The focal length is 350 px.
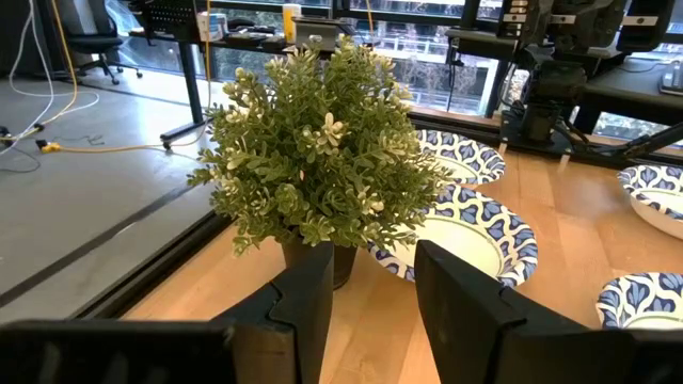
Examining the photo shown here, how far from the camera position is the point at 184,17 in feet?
6.76

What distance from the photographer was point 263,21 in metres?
2.57

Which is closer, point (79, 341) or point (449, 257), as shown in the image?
point (79, 341)

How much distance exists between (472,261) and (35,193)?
2.40 metres

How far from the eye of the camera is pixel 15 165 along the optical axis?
6.973ft

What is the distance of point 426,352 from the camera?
28.3cm

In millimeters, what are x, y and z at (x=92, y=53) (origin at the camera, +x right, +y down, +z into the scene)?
(-2499, -1401, 3382)

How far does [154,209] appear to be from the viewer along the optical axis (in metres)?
1.83

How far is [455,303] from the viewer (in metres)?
0.07

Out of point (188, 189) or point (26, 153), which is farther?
point (26, 153)

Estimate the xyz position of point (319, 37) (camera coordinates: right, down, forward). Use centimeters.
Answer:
(-13.7, -86.4, 188.8)

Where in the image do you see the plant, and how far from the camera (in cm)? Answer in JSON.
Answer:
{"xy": [319, 160], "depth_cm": 23.2}

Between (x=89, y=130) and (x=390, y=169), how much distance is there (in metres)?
3.12

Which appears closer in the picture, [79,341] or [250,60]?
[79,341]

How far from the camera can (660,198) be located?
0.49 metres

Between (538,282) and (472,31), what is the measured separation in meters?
0.97

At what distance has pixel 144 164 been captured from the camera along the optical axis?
2.23m

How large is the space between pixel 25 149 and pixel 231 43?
1.63 metres
